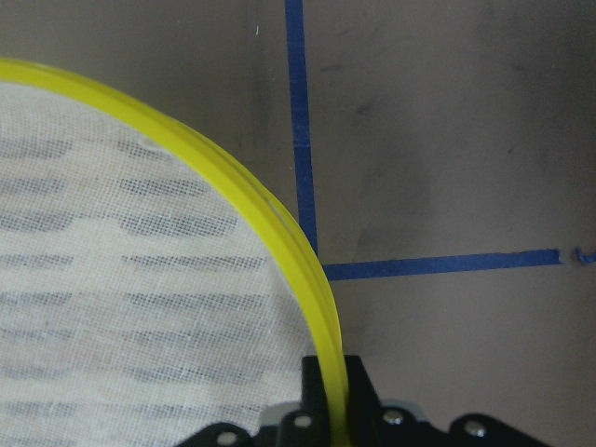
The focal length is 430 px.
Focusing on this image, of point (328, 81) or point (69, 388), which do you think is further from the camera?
point (328, 81)

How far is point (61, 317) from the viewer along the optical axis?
6.94 inches

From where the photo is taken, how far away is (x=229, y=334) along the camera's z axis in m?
0.17

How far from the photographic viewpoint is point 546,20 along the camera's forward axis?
0.829 feet

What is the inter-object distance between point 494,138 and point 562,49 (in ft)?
0.21

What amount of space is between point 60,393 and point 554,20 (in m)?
0.33

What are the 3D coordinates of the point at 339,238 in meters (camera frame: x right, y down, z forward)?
(0.022, 0.011, 0.260)

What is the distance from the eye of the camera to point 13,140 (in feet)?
0.52

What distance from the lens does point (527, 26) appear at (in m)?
0.25

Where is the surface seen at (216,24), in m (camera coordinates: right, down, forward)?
(-0.050, -0.112, 0.246)

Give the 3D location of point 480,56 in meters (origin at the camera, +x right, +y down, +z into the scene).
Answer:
(0.104, -0.097, 0.253)

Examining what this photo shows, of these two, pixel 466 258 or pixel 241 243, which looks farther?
pixel 466 258

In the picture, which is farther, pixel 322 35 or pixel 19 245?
pixel 322 35

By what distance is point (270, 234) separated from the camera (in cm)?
13.0

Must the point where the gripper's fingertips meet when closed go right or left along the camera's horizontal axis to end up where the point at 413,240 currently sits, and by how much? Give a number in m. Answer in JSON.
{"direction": "right", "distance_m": 0.056}

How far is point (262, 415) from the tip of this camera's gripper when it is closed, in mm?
31

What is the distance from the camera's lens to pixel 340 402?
0.13 meters

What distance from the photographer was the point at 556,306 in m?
0.27

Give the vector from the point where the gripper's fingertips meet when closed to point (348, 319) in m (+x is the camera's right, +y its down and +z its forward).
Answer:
(0.017, 0.001, 0.106)

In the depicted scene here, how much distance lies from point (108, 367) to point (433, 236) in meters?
0.19

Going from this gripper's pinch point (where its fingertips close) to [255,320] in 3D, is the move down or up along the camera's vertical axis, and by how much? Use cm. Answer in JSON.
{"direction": "up", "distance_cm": 2.1}

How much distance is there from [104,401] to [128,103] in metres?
0.13

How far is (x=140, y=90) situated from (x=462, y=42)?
190mm

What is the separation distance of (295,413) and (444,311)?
0.580 feet

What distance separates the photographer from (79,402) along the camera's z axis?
0.18 meters

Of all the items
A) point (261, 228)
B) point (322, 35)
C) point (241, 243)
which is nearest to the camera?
point (261, 228)

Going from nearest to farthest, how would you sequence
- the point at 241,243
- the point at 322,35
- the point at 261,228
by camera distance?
the point at 261,228
the point at 241,243
the point at 322,35
